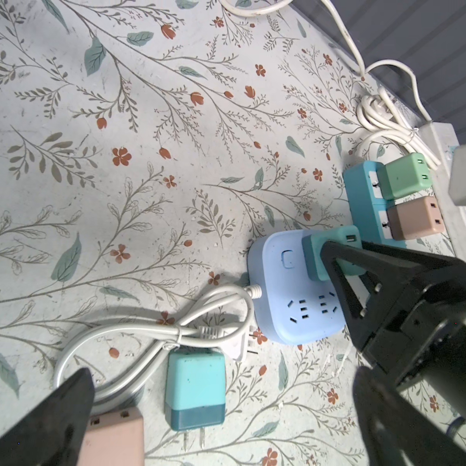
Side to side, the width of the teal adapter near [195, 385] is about 0.044 m.
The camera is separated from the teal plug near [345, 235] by 0.223 m.
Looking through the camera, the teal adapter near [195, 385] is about 0.190 m away.
